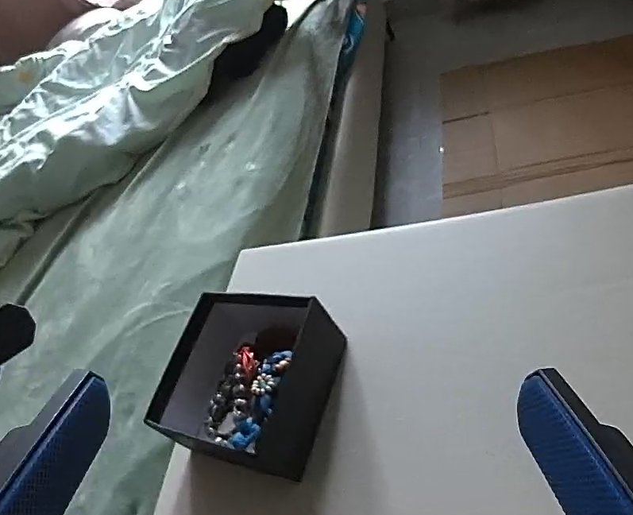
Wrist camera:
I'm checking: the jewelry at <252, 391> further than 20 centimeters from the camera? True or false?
True
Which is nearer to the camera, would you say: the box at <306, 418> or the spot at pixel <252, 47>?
The box at <306, 418>
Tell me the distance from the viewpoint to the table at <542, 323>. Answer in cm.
29.5 centimeters
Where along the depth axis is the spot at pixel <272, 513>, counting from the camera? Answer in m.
0.294 meters
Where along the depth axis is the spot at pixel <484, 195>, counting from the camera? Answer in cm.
97.0 centimeters
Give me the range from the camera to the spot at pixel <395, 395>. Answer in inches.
12.4 inches
